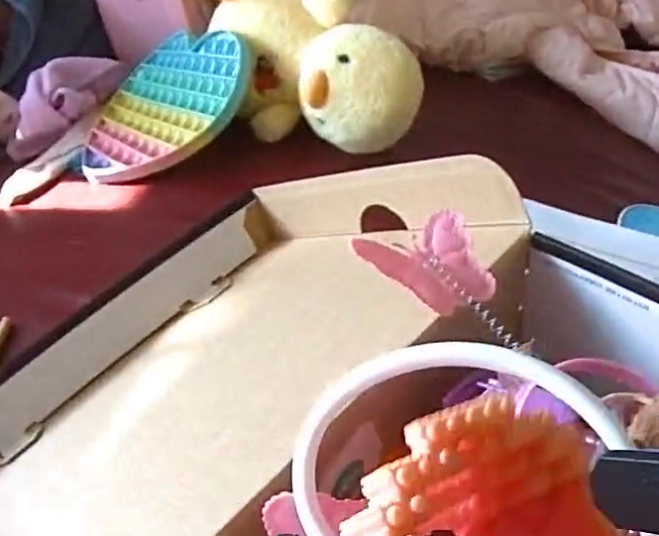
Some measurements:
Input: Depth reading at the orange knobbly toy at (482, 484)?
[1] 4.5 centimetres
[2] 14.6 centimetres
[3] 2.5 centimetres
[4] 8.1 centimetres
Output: 2
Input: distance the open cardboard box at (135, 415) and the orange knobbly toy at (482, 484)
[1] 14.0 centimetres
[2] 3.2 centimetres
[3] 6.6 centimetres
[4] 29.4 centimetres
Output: 4
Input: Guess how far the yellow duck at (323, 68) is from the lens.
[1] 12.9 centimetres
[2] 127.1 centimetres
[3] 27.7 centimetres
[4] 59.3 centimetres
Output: 4
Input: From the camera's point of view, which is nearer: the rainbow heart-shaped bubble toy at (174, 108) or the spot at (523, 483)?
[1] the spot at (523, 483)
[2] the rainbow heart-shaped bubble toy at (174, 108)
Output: 1
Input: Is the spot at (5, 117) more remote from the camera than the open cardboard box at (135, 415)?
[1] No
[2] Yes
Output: 2
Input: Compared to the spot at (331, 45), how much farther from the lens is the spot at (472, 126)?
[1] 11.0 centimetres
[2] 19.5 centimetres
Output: 1
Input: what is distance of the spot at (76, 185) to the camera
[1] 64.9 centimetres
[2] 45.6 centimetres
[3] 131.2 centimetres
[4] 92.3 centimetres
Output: 1
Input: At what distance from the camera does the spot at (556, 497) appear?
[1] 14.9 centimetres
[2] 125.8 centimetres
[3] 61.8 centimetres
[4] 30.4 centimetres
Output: 1
